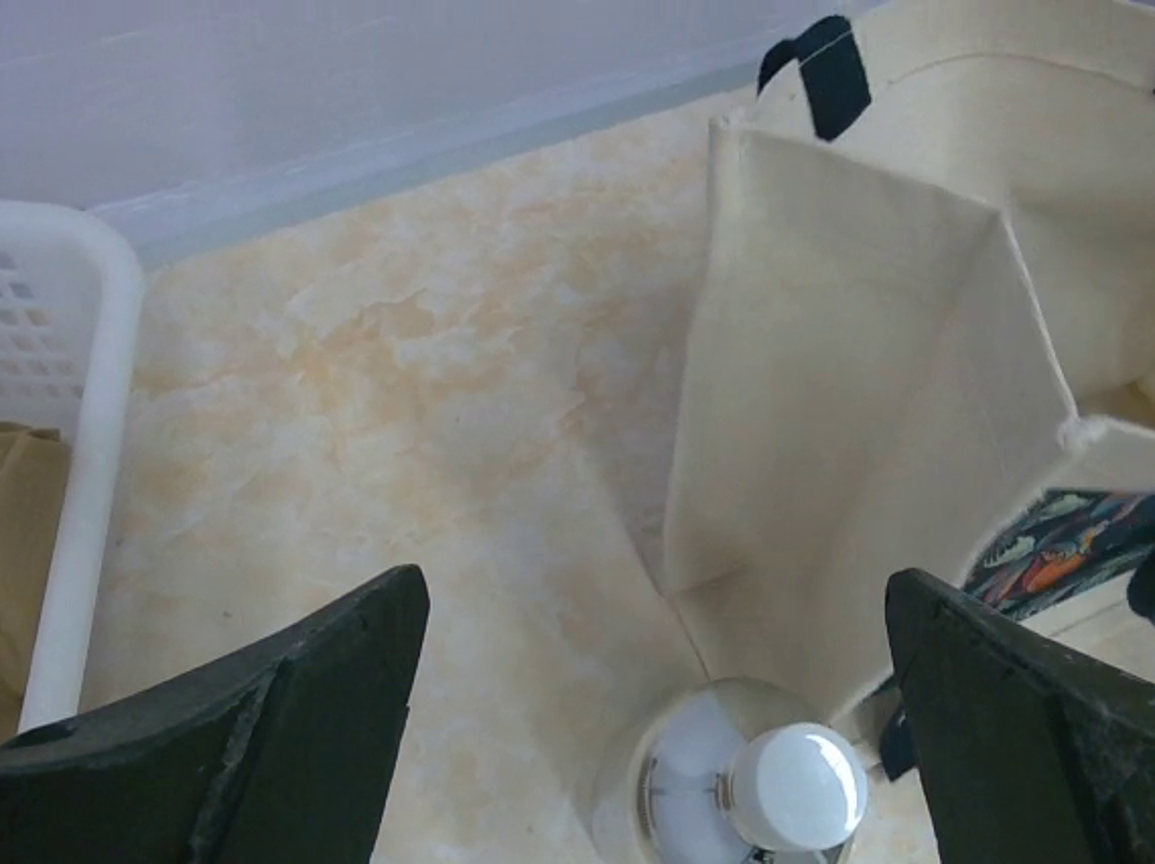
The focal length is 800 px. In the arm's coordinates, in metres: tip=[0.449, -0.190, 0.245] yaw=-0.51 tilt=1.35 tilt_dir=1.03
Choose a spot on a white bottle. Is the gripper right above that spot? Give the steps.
White bottle: at (729, 810)
Going straight down, the gripper lands at: (586, 762)
Offset right in the image ≈ 0.031 m
Offset up in the image ≈ -0.032 m
Image right, in the arm's axes = (cos(yaw), sin(yaw)) = (cos(-0.51), sin(-0.51)) = (0.873, -0.488)
Image up, in the arm's axes = (-sin(yaw), cos(yaw)) = (0.488, 0.873)
Move = offset right × image right + offset up × image up = 0.031 × (0.873, -0.488) + (-0.032) × (0.488, 0.873) = (0.011, -0.043) m
New position = tip + move = (0.449, -0.190) + (0.011, -0.043) = (0.460, -0.233) m
Length of the move = √(0.011² + (-0.043)²) = 0.044 m
Lined up (within 0.02 m)? 0.044 ≥ 0.02, so no
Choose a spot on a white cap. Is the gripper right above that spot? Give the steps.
White cap: at (796, 775)
Going straight down, the gripper lands at: (586, 762)
Offset right in the image ≈ 0.043 m
Offset up in the image ≈ -0.025 m
Image right, in the arm's axes = (cos(yaw), sin(yaw)) = (cos(-0.51), sin(-0.51)) = (0.873, -0.488)
Image up, in the arm's axes = (-sin(yaw), cos(yaw)) = (0.488, 0.873)
Move = offset right × image right + offset up × image up = 0.043 × (0.873, -0.488) + (-0.025) × (0.488, 0.873) = (0.025, -0.043) m
New position = tip + move = (0.449, -0.190) + (0.025, -0.043) = (0.474, -0.233) m
Length of the move = √(0.025² + (-0.043)²) = 0.050 m
Lined up (within 0.02 m)? 0.050 ≥ 0.02, so no
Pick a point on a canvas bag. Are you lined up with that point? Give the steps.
Canvas bag: at (1091, 349)
Going straight down, the gripper lands at: (586, 762)
Offset right in the image ≈ 0.247 m
Offset up in the image ≈ 0.199 m
Image right, in the arm's axes = (cos(yaw), sin(yaw)) = (cos(-0.51), sin(-0.51)) = (0.873, -0.488)
Image up, in the arm's axes = (-sin(yaw), cos(yaw)) = (0.488, 0.873)
Move = offset right × image right + offset up × image up = 0.247 × (0.873, -0.488) + 0.199 × (0.488, 0.873) = (0.313, 0.053) m
New position = tip + move = (0.449, -0.190) + (0.313, 0.053) = (0.762, -0.137) m
Length of the move = √(0.313² + 0.053²) = 0.317 m
Lined up (within 0.02 m)? 0.317 ≥ 0.02, so no
